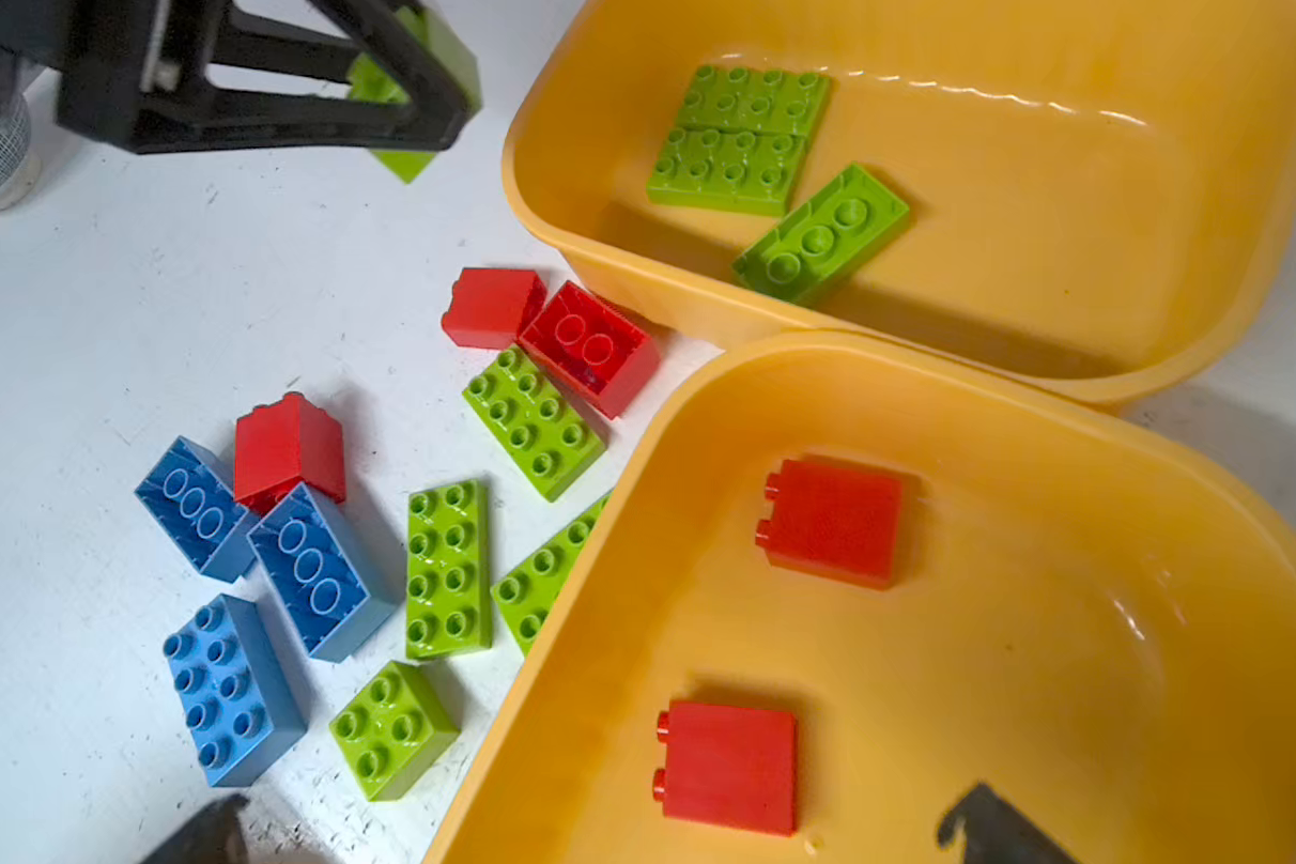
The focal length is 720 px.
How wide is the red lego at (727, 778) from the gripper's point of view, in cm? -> The red lego at (727, 778): about 3.9 centimeters.
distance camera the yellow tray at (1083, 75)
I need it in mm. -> Around 273 millimeters.
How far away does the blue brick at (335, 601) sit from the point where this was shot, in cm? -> Roughly 28.7 centimeters.
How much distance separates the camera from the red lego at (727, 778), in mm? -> Looks like 216 millimeters.
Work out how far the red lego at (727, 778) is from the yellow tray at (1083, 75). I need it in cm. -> I'd say 27.1 centimeters.
